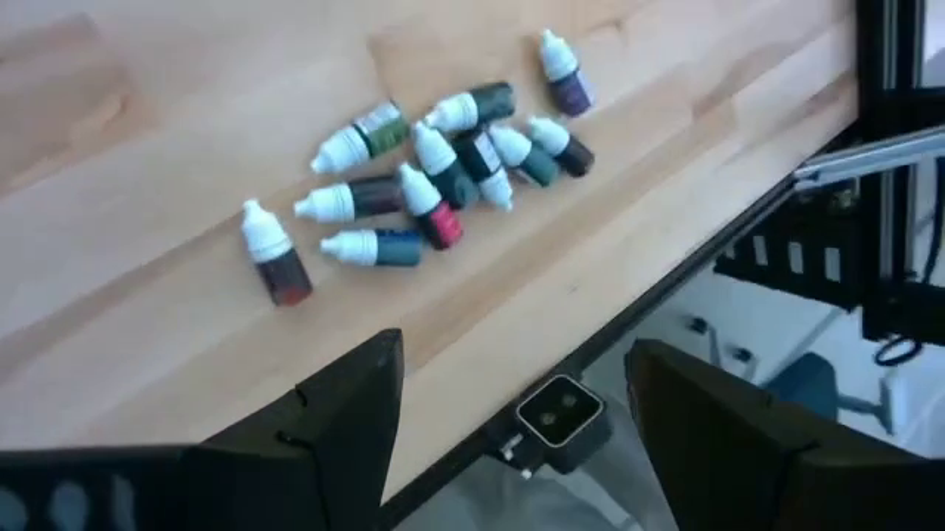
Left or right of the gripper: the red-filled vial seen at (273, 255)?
left
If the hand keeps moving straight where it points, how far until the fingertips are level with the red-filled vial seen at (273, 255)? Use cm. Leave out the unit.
10.0
